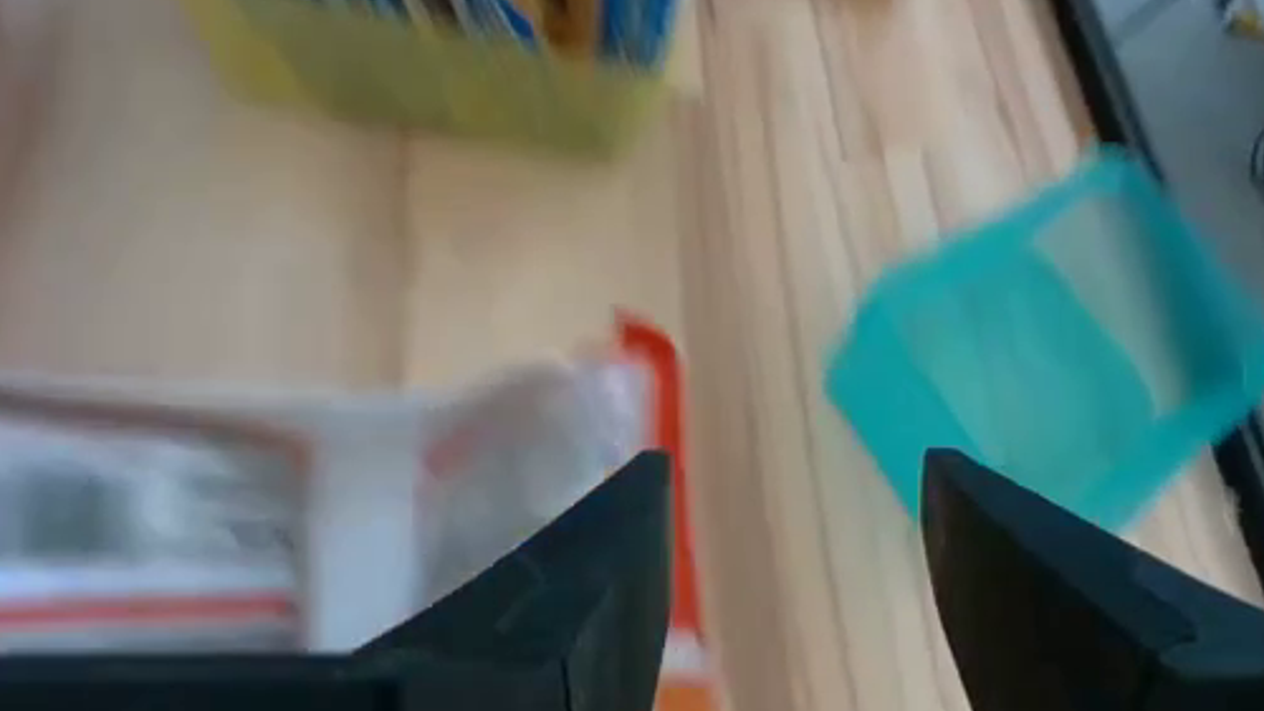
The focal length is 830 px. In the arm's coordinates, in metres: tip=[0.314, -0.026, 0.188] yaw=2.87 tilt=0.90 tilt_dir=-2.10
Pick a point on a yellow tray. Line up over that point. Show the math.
Yellow tray: at (408, 69)
Going straight down, the gripper lands at: (578, 667)
Gap right in the image ≈ -0.090 m
Gap up in the image ≈ 0.204 m
Image right, in the arm's axes = (cos(yaw), sin(yaw)) = (cos(2.87), sin(2.87)) = (-0.963, 0.268)
Image up, in the arm's axes = (-sin(yaw), cos(yaw)) = (-0.268, -0.963)
Move = gap right · image right + gap up · image up = -0.090 · (-0.963, 0.268) + 0.204 · (-0.268, -0.963) = (0.032, -0.221) m
Goal = tip + move = (0.314, -0.026) + (0.032, -0.221) = (0.346, -0.247) m
Length of the move = √(0.032² + (-0.221)²) = 0.223 m
Lined up to begin with (within 0.02 m)? 0.223 ≥ 0.02, so no
